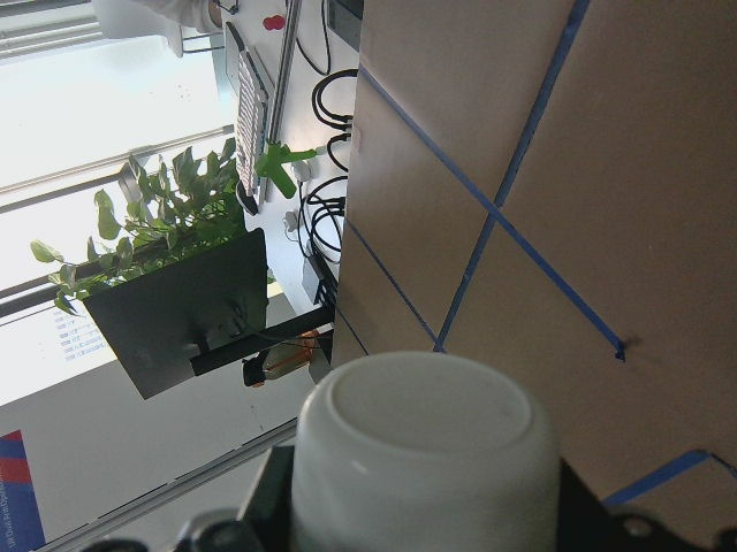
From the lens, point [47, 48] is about 301.5 cm away.
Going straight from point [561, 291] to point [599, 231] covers 7.2 cm.
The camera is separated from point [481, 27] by 40.5 cm.
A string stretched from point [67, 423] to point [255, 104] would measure 195.4 cm.
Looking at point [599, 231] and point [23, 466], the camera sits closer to point [599, 231].
